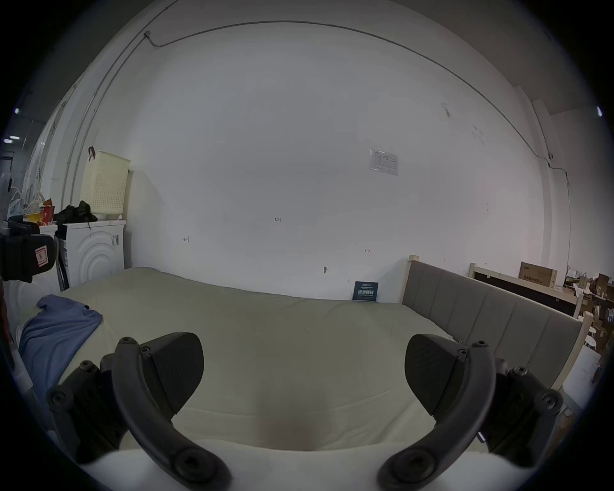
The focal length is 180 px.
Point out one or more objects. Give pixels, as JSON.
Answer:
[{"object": "shirt", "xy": [56, 328]}]

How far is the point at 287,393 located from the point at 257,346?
228 mm

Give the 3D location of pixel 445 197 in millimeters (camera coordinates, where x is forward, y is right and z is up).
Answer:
(1160, 1115, 392)

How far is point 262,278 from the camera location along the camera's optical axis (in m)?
1.130

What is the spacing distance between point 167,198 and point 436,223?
2020 mm

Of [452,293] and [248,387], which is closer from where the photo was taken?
[248,387]

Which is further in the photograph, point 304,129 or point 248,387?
point 304,129

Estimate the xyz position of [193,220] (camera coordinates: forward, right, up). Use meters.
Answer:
(1.065, -0.764, 0.169)

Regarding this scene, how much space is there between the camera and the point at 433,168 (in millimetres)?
1130

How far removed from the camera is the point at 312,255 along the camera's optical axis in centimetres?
114.1

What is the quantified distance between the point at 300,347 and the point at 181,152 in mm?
1432

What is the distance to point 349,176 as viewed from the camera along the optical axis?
110.1 centimetres

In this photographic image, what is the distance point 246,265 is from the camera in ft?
3.661

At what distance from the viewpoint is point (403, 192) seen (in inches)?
44.73

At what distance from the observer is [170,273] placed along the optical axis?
3.555 feet

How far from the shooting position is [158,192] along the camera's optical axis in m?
1.020

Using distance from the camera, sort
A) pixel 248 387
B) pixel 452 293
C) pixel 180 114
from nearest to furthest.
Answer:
1. pixel 248 387
2. pixel 452 293
3. pixel 180 114

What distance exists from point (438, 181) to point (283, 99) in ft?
4.341
